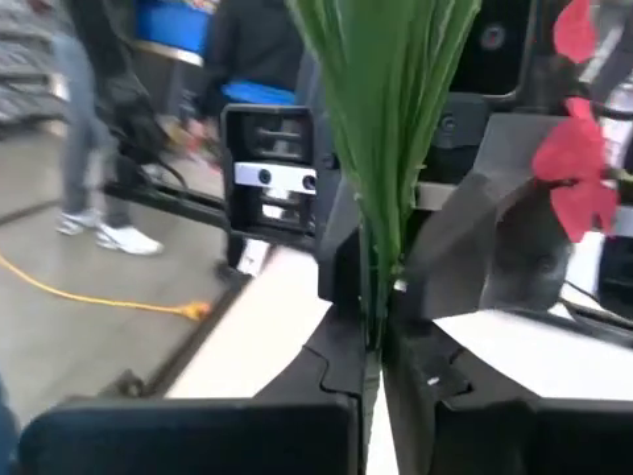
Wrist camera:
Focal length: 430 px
the spot at pixel x=40, y=453 range from camera:
0.04 metres
camera range to the spot at pixel x=37, y=224:
2.16 metres
front-most of the spot at pixel x=629, y=193, the spot at pixel x=420, y=451:
the spot at pixel x=420, y=451
nearer item, the spot at pixel x=245, y=147 vs the spot at pixel x=364, y=102:
the spot at pixel x=364, y=102
the spot at pixel x=33, y=380 camera distance:
1.27 metres
